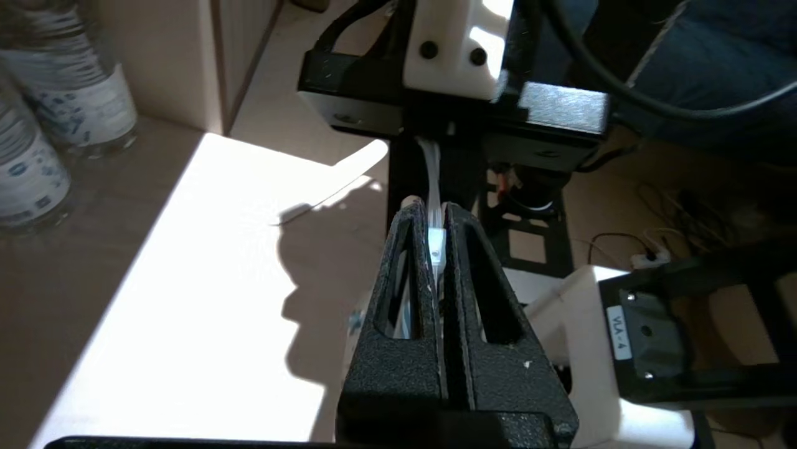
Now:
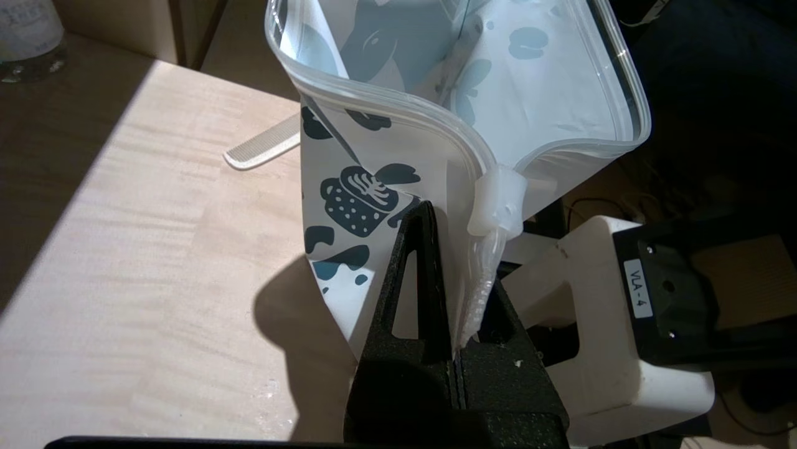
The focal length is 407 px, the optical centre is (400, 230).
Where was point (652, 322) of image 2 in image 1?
[630, 364]
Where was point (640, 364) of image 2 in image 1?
[620, 402]
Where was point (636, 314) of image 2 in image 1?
[617, 356]
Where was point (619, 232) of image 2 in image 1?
[604, 281]
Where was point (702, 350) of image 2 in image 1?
[673, 390]
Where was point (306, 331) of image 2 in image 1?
[325, 367]
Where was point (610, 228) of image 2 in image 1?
[596, 277]
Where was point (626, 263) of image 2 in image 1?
[609, 309]
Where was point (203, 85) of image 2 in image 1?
[243, 152]
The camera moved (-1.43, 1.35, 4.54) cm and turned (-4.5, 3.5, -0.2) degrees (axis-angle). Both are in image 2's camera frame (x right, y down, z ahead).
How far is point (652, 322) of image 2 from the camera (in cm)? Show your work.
In image 1: (630, 364)
Lens distortion: small
Without the rotation = (630, 364) rotated by (4.5, -3.5, 0.2) degrees = (593, 327)
Shift in x = 593 - 652 = -59 px
Pixels from centre = 593 - 400 = 193 px
Depth = (focal length · move right - pixels from centre · move ahead) / shift = (407 · (-1.43) - 193 · 4.54) / (-59) = (-582.01 - 876.22) / (-59) = -1458.23 / (-59) = 24.7 cm
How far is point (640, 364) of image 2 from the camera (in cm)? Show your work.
In image 1: (620, 402)
Lens distortion: small
Without the rotation = (620, 402) rotated by (4.5, -3.5, 0.2) degrees = (583, 362)
Shift in x = 583 - 640 = -57 px
Pixels from centre = 583 - 400 = 183 px
Depth = (focal length · move right - pixels from centre · move ahead) / shift = (407 · (-1.43) - 183 · 4.54) / (-57) = (-582.01 - 830.82) / (-57) = -1412.83 / (-57) = 24.8 cm
